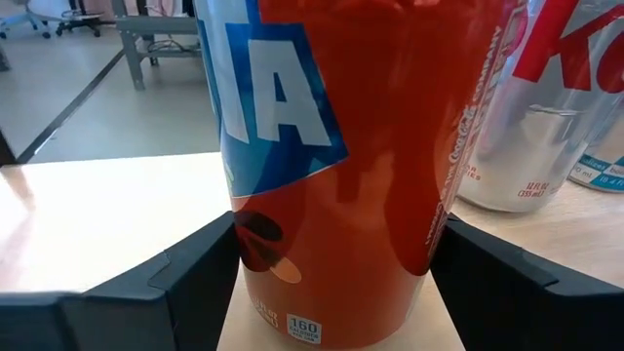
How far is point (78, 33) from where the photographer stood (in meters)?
3.71

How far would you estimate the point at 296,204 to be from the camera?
66mm

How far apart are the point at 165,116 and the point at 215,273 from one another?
2.44m

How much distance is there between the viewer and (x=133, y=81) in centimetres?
265.1

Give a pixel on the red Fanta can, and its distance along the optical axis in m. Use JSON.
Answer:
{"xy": [340, 167], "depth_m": 0.059}

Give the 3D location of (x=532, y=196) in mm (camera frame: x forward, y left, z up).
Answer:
(151, -107, -10)

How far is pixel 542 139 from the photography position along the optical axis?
134 millimetres

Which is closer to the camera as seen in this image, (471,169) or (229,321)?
(229,321)

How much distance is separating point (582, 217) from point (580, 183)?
34 mm

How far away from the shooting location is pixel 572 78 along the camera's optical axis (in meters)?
0.12

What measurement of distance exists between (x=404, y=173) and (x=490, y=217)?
13.0 centimetres

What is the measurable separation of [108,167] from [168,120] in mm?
2258

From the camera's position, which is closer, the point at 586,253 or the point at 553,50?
the point at 553,50

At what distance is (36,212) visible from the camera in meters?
0.14

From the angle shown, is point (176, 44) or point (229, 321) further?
point (176, 44)

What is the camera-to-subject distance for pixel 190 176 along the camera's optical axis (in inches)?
6.81

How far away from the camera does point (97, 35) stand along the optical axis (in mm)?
3680

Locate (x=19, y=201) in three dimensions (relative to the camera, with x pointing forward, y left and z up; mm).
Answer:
(150, 139, -13)
